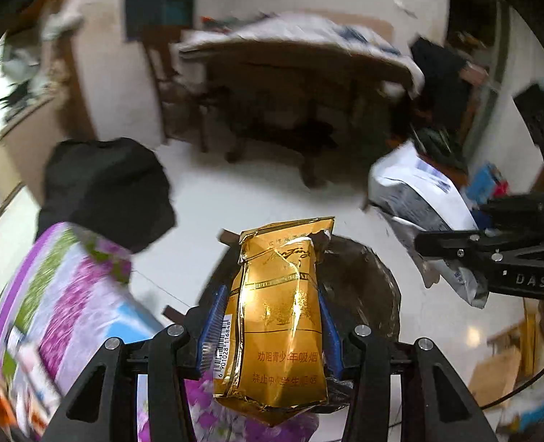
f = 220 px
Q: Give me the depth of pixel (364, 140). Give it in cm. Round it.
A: Estimated at 131 cm.
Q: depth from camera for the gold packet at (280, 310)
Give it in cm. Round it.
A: The depth is 9 cm.
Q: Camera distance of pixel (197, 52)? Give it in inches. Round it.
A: Pixel (197, 52) sits about 23 in away.
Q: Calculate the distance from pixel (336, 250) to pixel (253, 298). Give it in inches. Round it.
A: Best guess: 9 in.
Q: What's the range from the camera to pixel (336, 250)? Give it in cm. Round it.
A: 31 cm.
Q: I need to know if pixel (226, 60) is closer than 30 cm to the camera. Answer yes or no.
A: no
